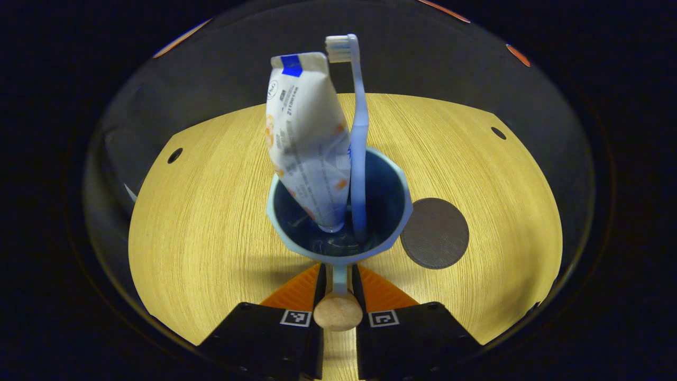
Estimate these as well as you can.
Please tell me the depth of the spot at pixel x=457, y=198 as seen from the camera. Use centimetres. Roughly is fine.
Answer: 20 cm from the camera.
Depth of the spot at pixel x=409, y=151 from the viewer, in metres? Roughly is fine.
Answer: It's 0.24 m away.
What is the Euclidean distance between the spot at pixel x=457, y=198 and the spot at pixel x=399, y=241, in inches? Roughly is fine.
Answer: They're about 5 in apart.
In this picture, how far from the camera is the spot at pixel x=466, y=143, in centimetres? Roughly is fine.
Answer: I'd estimate 26 cm.
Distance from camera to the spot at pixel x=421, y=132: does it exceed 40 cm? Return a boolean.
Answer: false
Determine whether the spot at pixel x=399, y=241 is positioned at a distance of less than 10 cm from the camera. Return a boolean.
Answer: false
